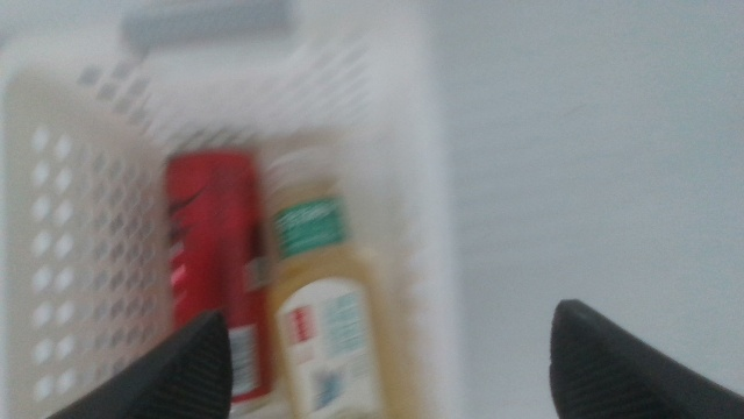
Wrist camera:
- hand lateral shift for the red soda can @ column 214, row 268 (mm; count right as positive): -86
- the dustbin @ column 70, row 233 sideways correction (mm; use signs: + is right): -148
- the yellow tea bottle @ column 324, row 314 horizontal offset from tool tip (mm; use signs: + is right): -27
